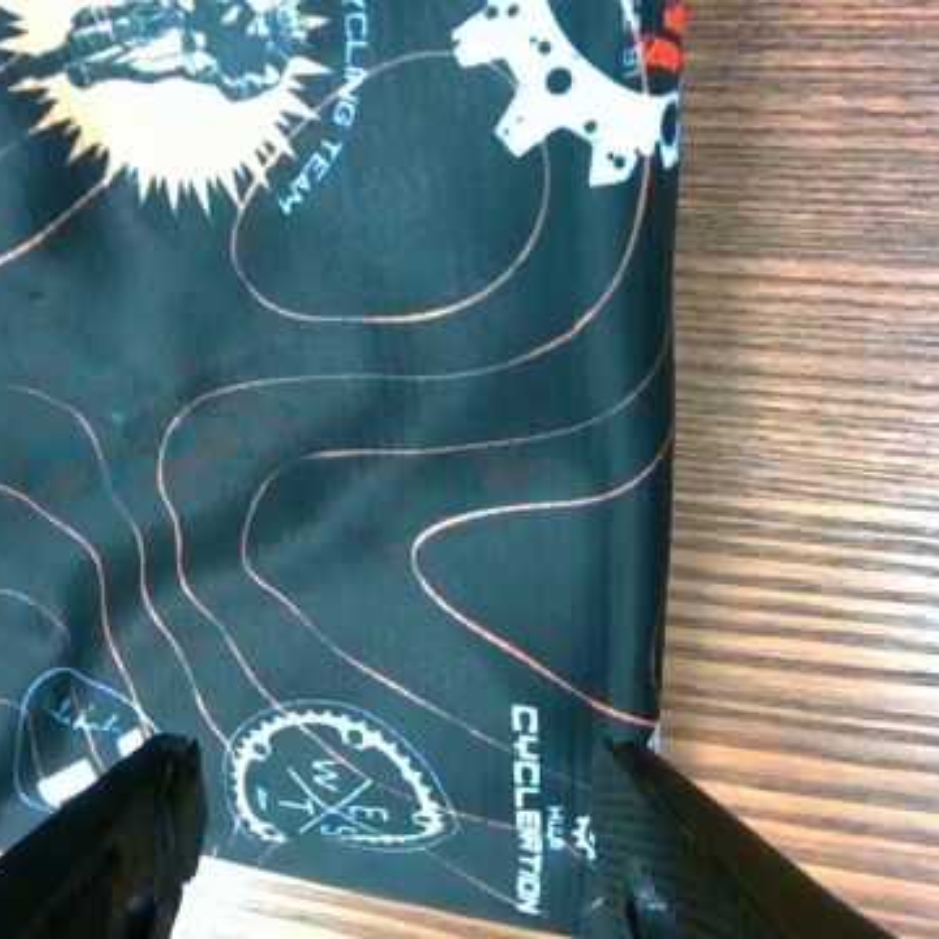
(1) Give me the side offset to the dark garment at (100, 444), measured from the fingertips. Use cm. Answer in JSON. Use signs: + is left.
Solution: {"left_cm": 5}
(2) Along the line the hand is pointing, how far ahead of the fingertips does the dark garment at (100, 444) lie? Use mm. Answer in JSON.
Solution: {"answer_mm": 64}
